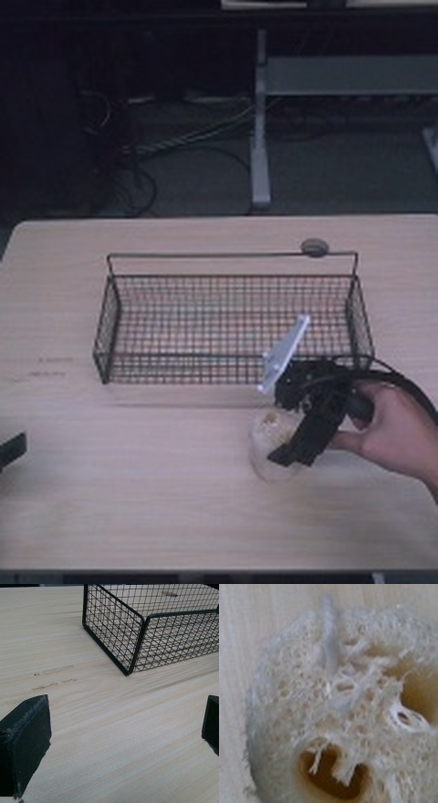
Input: How much more distant than the spot at pixel 279,718 is the spot at pixel 227,798? In centimetres, please. Use a full sentence.
Output: Relative to the camera, the spot at pixel 227,798 is deeper than the spot at pixel 279,718 by 8.1 cm.
Input: How far back from the lens is the cream loofah sponge slice at 370,738? In centimetres, please. Use a full sentence.
Output: Looking through the camera, the cream loofah sponge slice at 370,738 is about 9.3 cm away.
Input: From the camera, how far is the spot at pixel 388,750? In centimetres, please. Use a full sentence.
Output: The spot at pixel 388,750 lies at roughly 9.3 cm from the camera.
Input: what is distance of the spot at pixel 401,590 to the camera
In centimetres, please. Use a full sentence.
Output: Along the camera's viewing axis, the spot at pixel 401,590 is 18.0 cm out.
Input: Is the spot at pixel 325,792 more than 6 cm from where the picture was taken? Return a boolean.
Output: True
Input: How far into the scene is the spot at pixel 359,655, counting from the camera? In centimetres, please. Use a full sentence.
Output: The camera sees the spot at pixel 359,655 at a depth of 9.2 cm.
Input: How far is the spot at pixel 351,787 from me, looking through this camera? In centimetres, please. Use a full sentence.
Output: The camera is separated from the spot at pixel 351,787 by 9.7 cm.
Input: Let me check the distance from the spot at pixel 388,750 to the cream loofah sponge slice at 370,738. In centimetres, please. Use a full sentence.
Output: The spot at pixel 388,750 and the cream loofah sponge slice at 370,738 are 0.5 cm apart.
